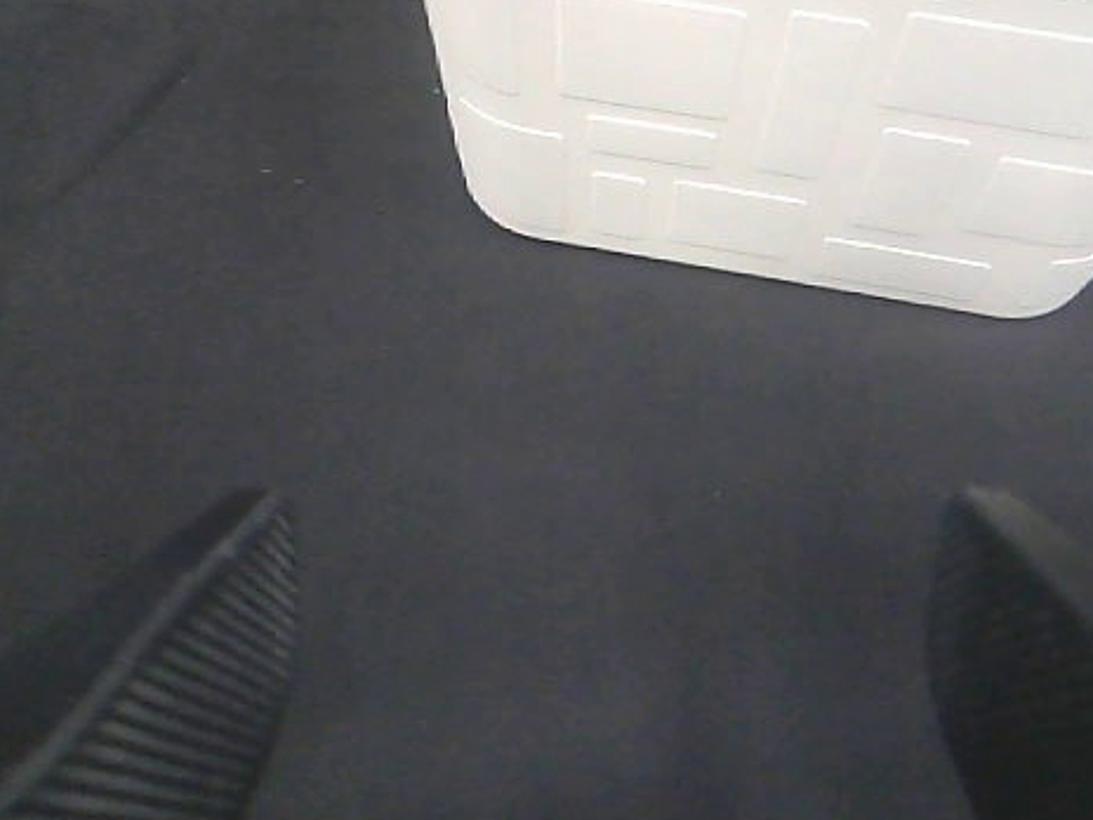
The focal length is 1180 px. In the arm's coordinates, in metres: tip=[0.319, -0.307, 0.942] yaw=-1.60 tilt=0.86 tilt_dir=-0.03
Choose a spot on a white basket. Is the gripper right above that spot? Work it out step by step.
White basket: at (802, 121)
Spot straight below the gripper: (593, 781)
Gap right in the picture ≈ 0.054 m
Gap up in the picture ≈ 0.154 m
Picture right, in the arm's axes = (cos(yaw), sin(yaw)) = (cos(-1.60), sin(-1.60)) = (-0.029, -1.000)
Picture up, in the arm's axes = (-sin(yaw), cos(yaw)) = (1.000, -0.029)
Move = gap right × picture right + gap up × picture up = 0.054 × (-0.029, -1.000) + 0.154 × (1.000, -0.029) = (0.152, -0.058) m
Target = tip + move = (0.319, -0.307) + (0.152, -0.058) = (0.471, -0.365) m
Length of the move = √(0.152² + (-0.058)²) = 0.163 m
Lined up (within 0.02 m)? 0.163 ≥ 0.02, so no
